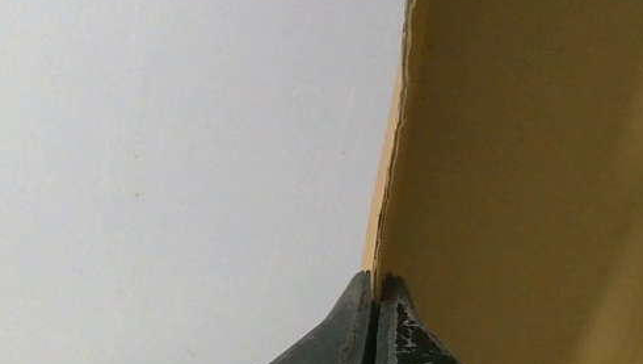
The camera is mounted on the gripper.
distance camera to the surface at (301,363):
0.086 m.
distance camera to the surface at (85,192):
0.536 m.
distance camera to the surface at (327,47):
0.510 m.
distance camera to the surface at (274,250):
0.584 m.
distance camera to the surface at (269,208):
0.565 m.
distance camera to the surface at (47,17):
0.476 m.
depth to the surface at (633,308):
0.201 m.
